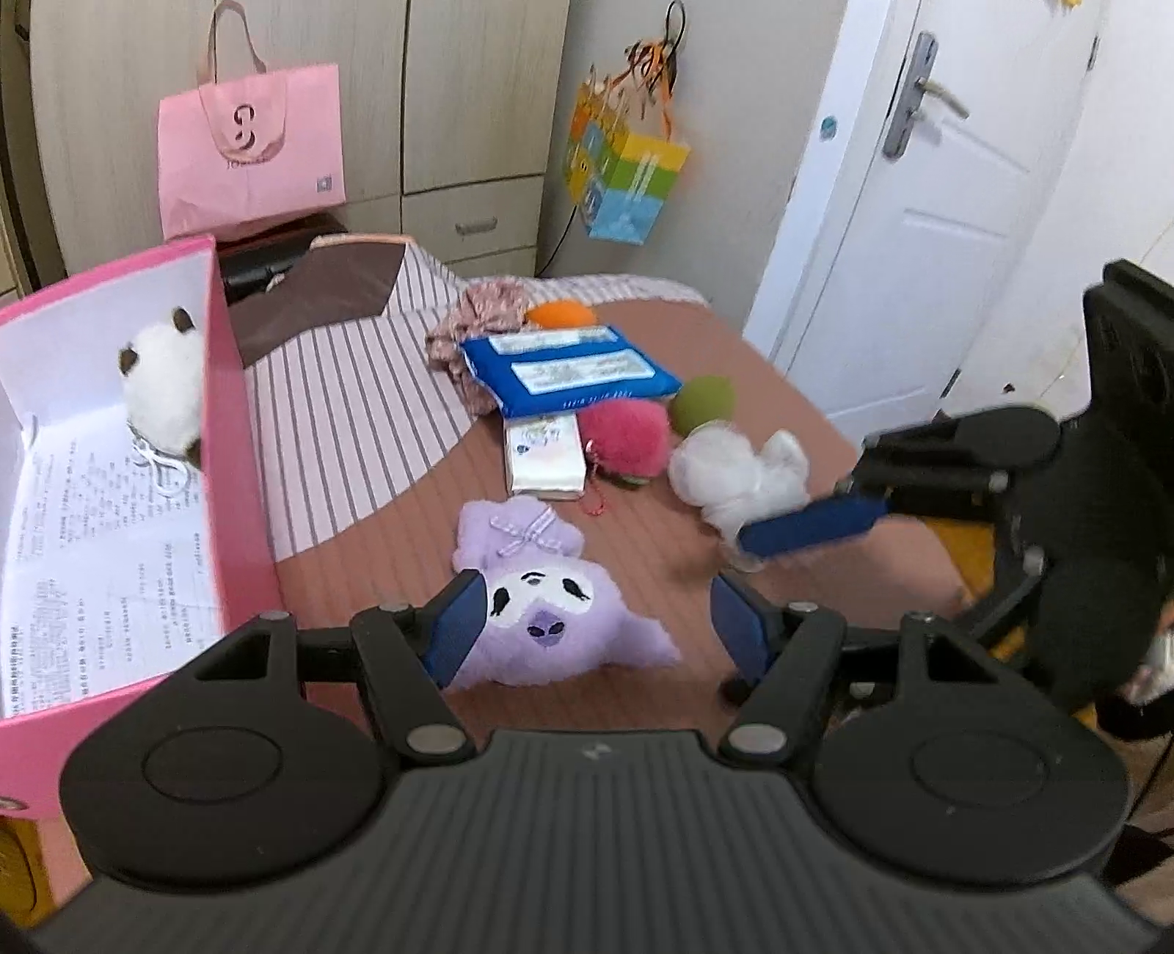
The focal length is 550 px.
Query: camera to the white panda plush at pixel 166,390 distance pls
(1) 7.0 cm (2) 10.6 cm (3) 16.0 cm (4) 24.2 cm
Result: (4)
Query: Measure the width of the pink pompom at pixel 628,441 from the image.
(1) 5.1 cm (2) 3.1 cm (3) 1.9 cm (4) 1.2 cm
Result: (1)
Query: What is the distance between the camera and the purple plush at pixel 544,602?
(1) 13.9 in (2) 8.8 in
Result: (2)
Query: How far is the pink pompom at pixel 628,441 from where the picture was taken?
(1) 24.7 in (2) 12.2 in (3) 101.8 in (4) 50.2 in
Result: (2)
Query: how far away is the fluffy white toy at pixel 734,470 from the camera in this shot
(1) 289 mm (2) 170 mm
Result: (1)
